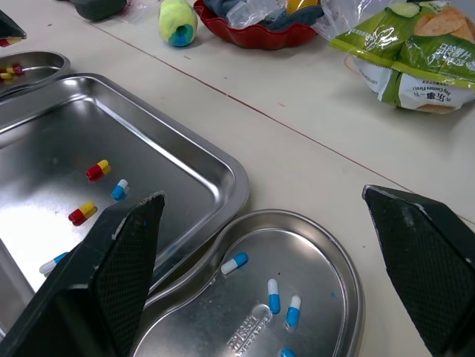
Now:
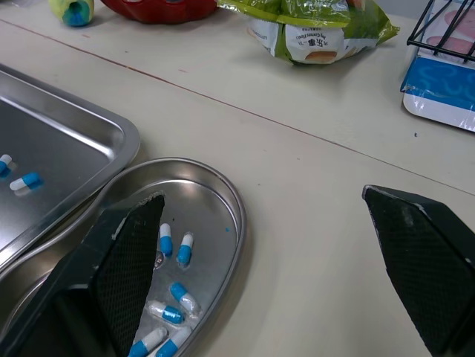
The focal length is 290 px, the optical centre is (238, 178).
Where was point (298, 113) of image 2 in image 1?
[404, 167]
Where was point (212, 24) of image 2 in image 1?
[308, 53]
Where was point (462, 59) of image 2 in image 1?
out of view
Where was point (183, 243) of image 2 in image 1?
[292, 305]
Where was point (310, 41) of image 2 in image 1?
[429, 94]
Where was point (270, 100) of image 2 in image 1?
[372, 149]
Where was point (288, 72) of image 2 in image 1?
[389, 115]
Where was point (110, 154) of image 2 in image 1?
[215, 191]
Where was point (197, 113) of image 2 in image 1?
[297, 155]
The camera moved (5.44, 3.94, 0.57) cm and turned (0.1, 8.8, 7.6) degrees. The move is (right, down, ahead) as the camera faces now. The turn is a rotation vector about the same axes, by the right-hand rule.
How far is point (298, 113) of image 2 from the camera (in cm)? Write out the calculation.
Same point in image 1: (404, 167)
Lens distortion: small
Without the rotation = (404, 167) rotated by (-0.1, -8.8, -7.6) degrees = (347, 151)
Shift in x = 347 − 298 = 49 px
Pixels from centre = 347 − 238 = 109 px
Depth = (focal length × move right − pixels from centre × move ahead) / shift = (290 × 5.44 − 109 × 0.57) / 49 = (1577.6 − 62.13) / 49 = 1515.47 / 49 = 30.9 cm
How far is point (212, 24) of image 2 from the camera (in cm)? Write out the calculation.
Same point in image 1: (308, 53)
Lens distortion: small
Without the rotation = (308, 53) rotated by (-0.1, -8.8, -7.6) degrees = (246, 51)
Shift in x = 246 − 212 = 34 px
Pixels from centre = 246 − 238 = 8 px
Depth = (focal length × move right − pixels from centre × move ahead) / shift = (290 × 5.44 − 8 × 0.57) / 34 = (1577.6 − 4.56) / 34 = 1573.04 / 34 = 46.3 cm
